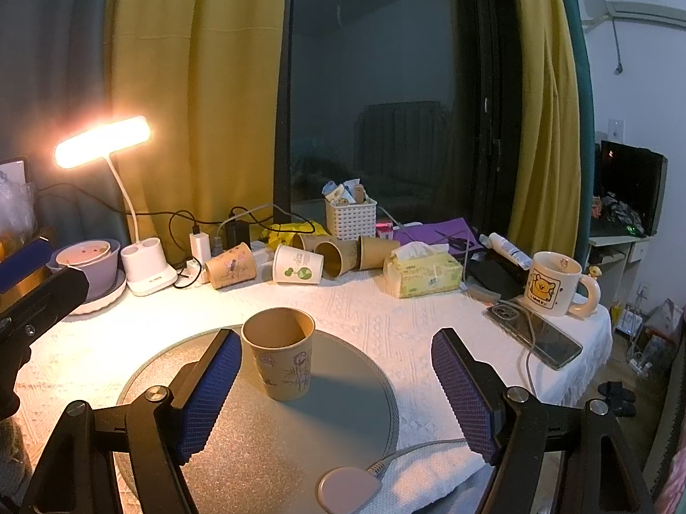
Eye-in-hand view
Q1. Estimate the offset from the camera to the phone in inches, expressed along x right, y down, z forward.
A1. (12.4, 5.3, 13.7)

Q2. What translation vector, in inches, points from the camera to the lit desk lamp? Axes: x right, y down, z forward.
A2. (-13.5, -6.2, 13.3)

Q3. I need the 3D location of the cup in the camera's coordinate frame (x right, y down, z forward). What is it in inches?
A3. (-1.9, 3.8, 10.5)

